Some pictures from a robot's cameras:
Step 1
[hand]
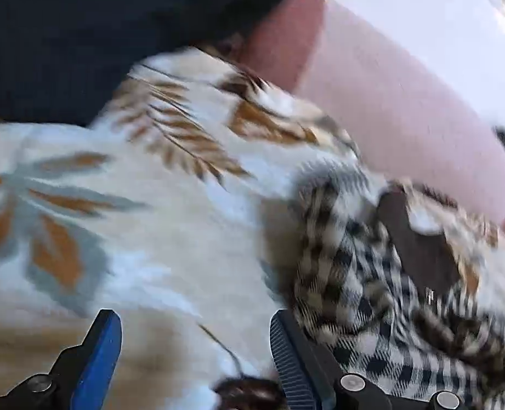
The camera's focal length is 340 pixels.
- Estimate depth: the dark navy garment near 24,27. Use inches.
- Its depth is about 7.5 inches.
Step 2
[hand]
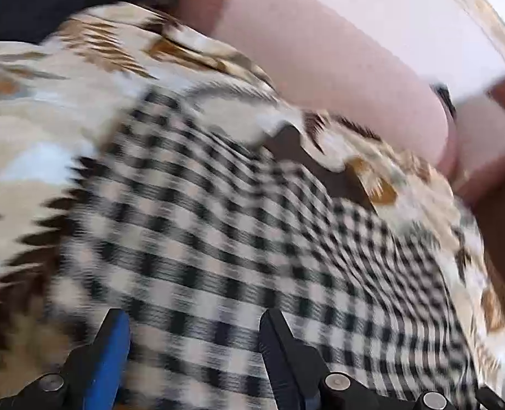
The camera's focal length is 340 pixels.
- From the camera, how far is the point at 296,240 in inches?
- It's about 11.5 inches away.
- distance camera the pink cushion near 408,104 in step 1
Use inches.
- 21.1 inches.
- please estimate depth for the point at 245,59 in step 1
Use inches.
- I'd estimate 19.4 inches.
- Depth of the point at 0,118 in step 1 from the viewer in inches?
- That's 8.1 inches.
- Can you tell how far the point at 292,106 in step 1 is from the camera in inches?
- Roughly 18.3 inches from the viewpoint.
